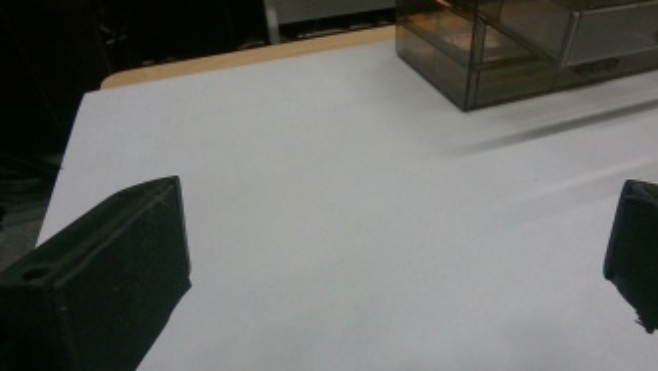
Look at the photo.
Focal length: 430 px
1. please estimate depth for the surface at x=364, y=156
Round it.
Approximately 30 centimetres.
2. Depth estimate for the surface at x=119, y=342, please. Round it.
Roughly 7 centimetres from the viewpoint.
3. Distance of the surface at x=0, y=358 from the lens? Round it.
Its depth is about 6 centimetres.
